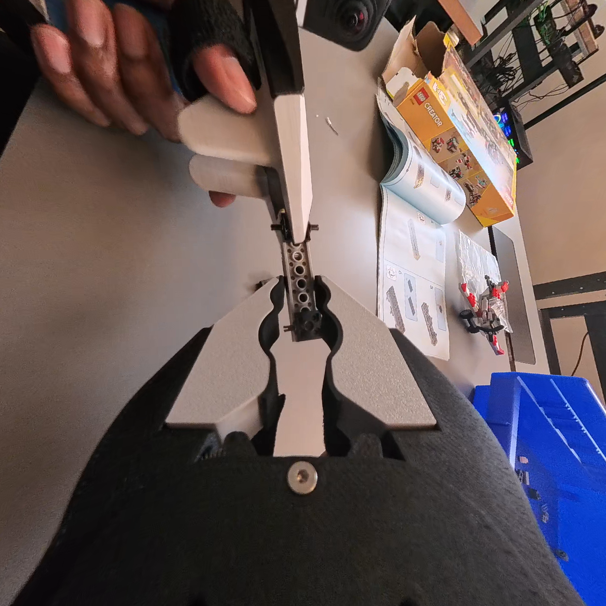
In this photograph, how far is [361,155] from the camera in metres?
0.304

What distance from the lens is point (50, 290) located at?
0.131 metres

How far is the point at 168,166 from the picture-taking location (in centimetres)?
17.7

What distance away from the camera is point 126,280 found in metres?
0.150

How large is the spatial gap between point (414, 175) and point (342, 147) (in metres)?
0.089

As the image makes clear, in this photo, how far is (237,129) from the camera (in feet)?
0.395

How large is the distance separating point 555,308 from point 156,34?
2.412 metres

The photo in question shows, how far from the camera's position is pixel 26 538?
0.361ft

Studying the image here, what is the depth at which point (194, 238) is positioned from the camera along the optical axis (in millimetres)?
177

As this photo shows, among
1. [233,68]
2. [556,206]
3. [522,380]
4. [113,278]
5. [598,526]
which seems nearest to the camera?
[233,68]

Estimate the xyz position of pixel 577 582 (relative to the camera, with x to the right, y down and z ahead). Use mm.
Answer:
(354, 361, 328)

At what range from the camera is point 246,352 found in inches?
3.32

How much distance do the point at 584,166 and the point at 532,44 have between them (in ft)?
3.492

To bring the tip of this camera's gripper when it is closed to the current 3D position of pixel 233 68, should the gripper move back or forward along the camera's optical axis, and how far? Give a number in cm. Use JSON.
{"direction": "back", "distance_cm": 4.5}

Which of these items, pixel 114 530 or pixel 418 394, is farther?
pixel 418 394

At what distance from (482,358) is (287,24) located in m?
0.416

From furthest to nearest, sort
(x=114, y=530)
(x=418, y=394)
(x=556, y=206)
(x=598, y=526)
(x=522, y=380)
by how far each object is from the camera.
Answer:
1. (x=556, y=206)
2. (x=598, y=526)
3. (x=522, y=380)
4. (x=418, y=394)
5. (x=114, y=530)

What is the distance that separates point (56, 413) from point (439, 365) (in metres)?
0.332

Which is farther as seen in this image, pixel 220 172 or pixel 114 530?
pixel 220 172

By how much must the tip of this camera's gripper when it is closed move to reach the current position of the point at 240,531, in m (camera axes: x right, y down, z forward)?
(-0.009, 0.054, -0.110)

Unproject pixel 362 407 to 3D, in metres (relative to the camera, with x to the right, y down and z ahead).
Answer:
(0.016, 0.028, 0.068)

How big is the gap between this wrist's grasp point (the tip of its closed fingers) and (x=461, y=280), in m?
0.325

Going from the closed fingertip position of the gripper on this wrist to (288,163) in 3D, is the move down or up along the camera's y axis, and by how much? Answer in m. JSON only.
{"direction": "up", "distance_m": 0.051}

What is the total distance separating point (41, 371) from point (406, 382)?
6.49 inches

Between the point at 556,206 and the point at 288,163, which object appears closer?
the point at 288,163

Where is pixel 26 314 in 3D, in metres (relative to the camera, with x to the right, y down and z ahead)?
(-0.136, 0.006, 0.124)

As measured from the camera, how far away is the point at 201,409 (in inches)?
2.62
